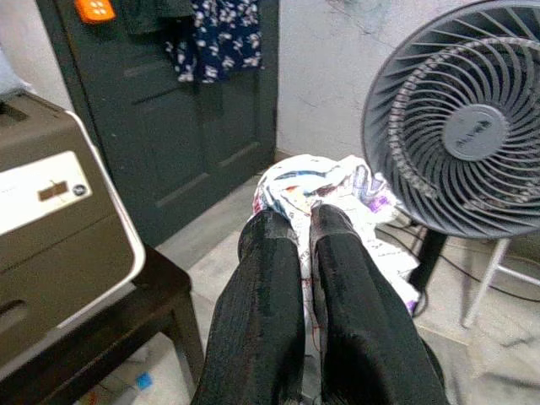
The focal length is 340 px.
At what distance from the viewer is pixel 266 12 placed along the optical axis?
120.3 centimetres

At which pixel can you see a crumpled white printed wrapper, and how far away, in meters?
(325, 189), 0.102 meters

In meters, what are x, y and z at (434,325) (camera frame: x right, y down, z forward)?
(0.453, 0.350, 0.933)

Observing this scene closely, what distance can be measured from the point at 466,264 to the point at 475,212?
2.699ft

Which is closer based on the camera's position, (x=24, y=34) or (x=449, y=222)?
(x=449, y=222)

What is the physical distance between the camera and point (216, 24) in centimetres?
90.2

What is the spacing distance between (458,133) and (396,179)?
9.3 cm

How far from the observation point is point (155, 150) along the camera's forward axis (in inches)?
40.21

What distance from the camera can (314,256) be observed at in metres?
0.08

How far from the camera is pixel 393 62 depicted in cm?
39.9

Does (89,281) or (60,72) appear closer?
(89,281)

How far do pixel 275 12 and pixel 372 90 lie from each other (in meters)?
0.99

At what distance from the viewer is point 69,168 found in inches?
13.64

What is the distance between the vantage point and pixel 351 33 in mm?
1157

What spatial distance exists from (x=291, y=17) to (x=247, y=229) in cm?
135.0

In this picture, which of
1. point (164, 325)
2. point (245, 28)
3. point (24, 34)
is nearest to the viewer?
point (164, 325)

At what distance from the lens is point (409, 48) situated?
0.39 metres

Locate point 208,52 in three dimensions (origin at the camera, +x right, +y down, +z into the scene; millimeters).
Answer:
(-165, -390, 906)
